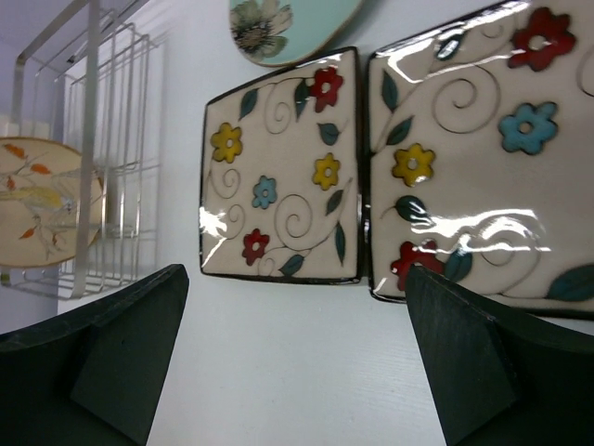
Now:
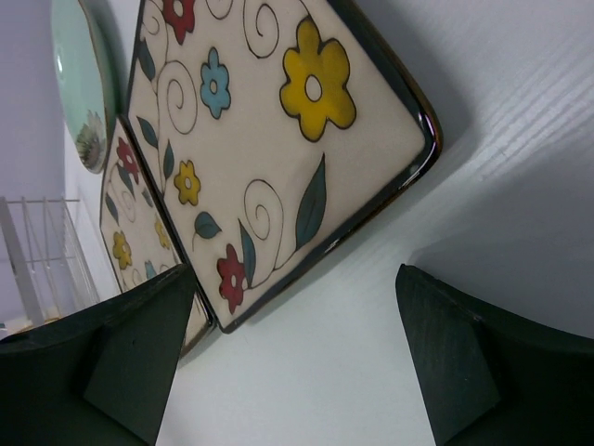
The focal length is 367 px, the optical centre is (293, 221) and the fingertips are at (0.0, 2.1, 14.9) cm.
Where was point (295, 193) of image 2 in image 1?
[569, 259]
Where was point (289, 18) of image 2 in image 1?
out of view
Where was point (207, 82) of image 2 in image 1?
[519, 119]
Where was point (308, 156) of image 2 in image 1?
out of view
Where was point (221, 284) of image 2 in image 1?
[396, 261]
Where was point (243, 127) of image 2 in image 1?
[537, 179]
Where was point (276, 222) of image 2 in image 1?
[522, 262]
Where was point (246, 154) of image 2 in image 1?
[522, 198]
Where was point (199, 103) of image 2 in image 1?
[491, 124]
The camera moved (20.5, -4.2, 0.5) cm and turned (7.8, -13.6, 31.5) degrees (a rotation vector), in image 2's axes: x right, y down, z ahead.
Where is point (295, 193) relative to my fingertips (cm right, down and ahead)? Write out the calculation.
In image 1: (569, 259)
Lens distortion: small
With the camera's turn undone = (569, 259) rotated by (-7.8, 13.6, -31.5) degrees = (719, 108)
Disparity in x = 719 - 295 = 424 px
Pixels from centre = 719 - 293 = 426 px
Depth = (focal length * move right - pixels from centre * move ahead) / disparity = (367 * 20.5 - 426 * 0.5) / 424 = (7523.5 - 213) / 424 = 7310.5 / 424 = 17.2 cm
Right of the camera = (x - centre x) * depth / focal length = (295 - 293) * 17.2 / 367 = 0.1 cm
Down from the camera = (y - centre y) * depth / focal length = (193 - 221) * 17.2 / 367 = -1.3 cm
Offset = (right, down, depth) - fingertips = (0.1, -1.3, 17.2) - (0.0, 2.1, 14.9) = (0.1, -3.4, 2.3) cm
Between the fingers? no
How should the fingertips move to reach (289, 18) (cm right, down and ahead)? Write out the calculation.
In image 1: out of view, so can't triangulate
Estimated depth ~ 15.2 cm
Right of the camera = (x - centre x) * depth / focal length = (289 - 293) * 15.2 / 367 = -0.2 cm
Down from the camera = (y - centre y) * depth / focal length = (18 - 221) * 15.2 / 367 = -8.4 cm
Offset = (right, down, depth) - fingertips = (-0.2, -8.4, 15.2) - (0.0, 2.1, 14.9) = (-0.2, -10.5, 0.3) cm
Between the fingers? no
